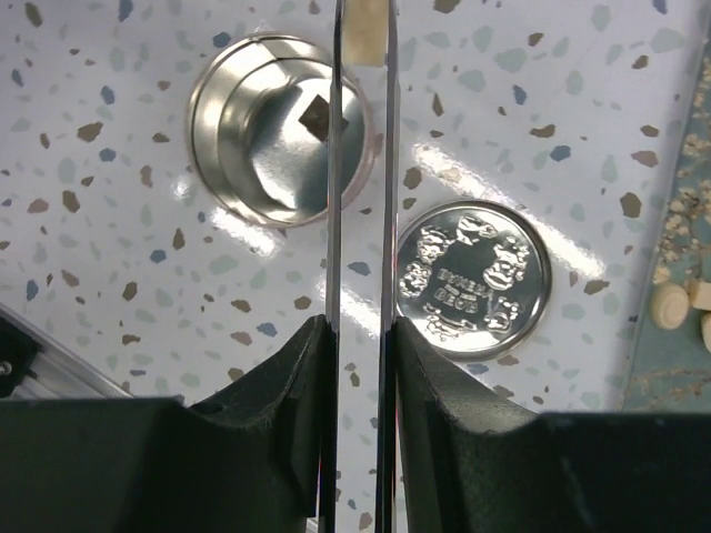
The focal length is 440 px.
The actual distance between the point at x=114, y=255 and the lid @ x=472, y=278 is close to 33 centimetres.
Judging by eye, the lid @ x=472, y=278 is 37 centimetres from the camera.
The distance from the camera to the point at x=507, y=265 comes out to 37 centimetres.
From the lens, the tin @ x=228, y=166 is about 37 centimetres away.
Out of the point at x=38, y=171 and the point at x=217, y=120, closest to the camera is the point at x=217, y=120.
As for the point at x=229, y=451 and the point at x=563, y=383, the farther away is the point at x=563, y=383.
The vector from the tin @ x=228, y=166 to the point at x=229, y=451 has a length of 35 centimetres.
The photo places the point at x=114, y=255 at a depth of 40 centimetres.
